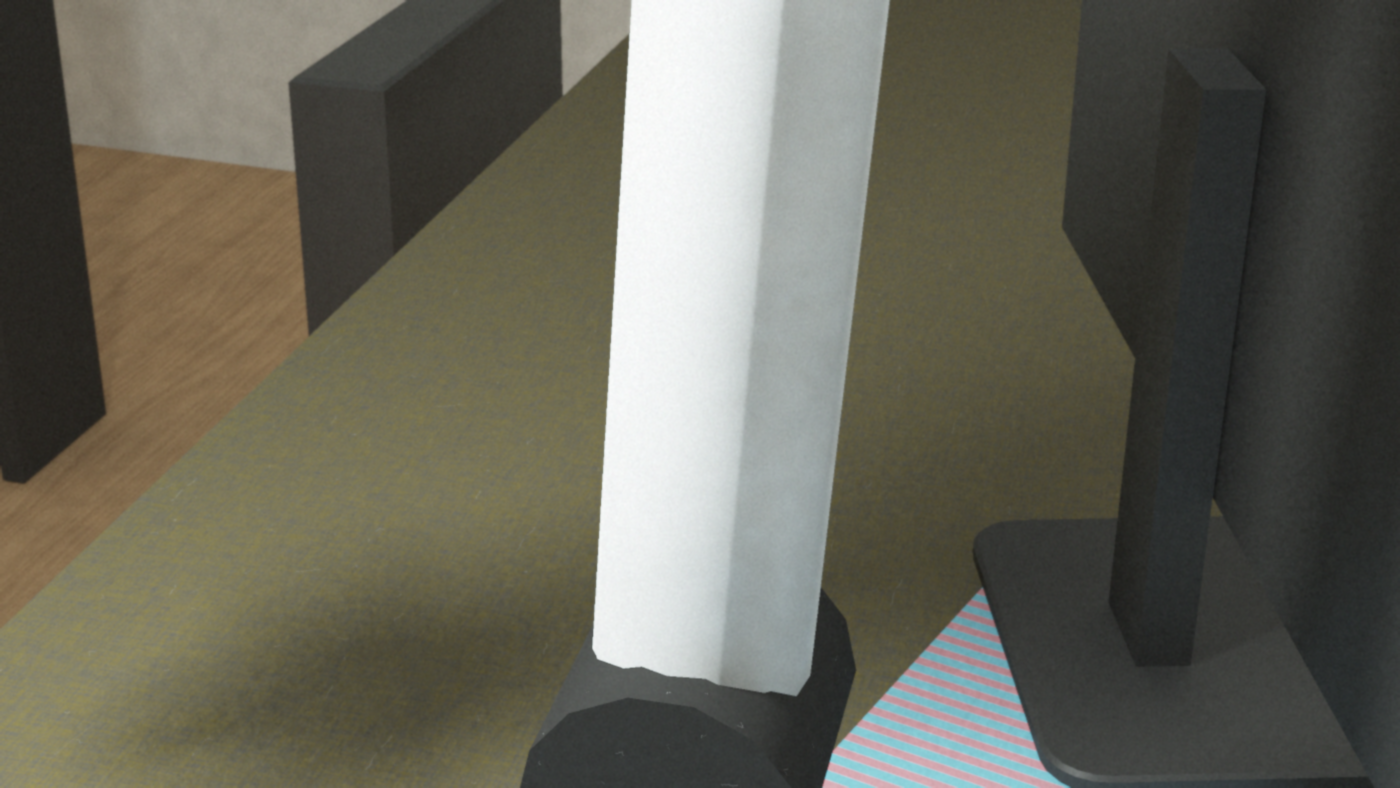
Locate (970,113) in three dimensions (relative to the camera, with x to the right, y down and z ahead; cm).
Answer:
(21.6, -22.4, 168.7)

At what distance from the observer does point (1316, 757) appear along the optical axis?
890 mm

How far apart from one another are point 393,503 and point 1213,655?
1.388 feet

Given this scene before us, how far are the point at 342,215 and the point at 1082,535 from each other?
83.3 centimetres

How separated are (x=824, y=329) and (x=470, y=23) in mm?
1271

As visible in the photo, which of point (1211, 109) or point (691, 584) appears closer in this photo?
point (691, 584)

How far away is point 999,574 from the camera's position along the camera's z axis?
40.26 inches

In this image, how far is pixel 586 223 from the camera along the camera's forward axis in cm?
146.4

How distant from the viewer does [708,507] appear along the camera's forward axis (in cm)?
61.6

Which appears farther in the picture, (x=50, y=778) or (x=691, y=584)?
(x=50, y=778)

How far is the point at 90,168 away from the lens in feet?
13.632

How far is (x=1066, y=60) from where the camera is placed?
181.7 centimetres

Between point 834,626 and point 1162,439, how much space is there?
25.0cm

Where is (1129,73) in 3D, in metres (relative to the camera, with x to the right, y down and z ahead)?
(0.213, -0.159, 1.050)

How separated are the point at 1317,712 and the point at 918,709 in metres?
0.173

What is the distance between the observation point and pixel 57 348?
3.023 m

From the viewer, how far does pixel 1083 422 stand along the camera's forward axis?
119.5 centimetres

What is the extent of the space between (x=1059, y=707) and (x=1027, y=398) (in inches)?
13.01

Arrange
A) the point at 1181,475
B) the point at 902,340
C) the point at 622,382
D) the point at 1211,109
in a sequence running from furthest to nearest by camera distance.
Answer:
the point at 902,340
the point at 1181,475
the point at 1211,109
the point at 622,382

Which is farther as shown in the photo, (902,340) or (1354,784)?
(902,340)

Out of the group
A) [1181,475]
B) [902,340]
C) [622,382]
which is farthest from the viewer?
[902,340]

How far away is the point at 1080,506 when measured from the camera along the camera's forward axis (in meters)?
1.107

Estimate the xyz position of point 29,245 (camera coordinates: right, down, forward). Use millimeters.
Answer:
(-926, -205, 2919)
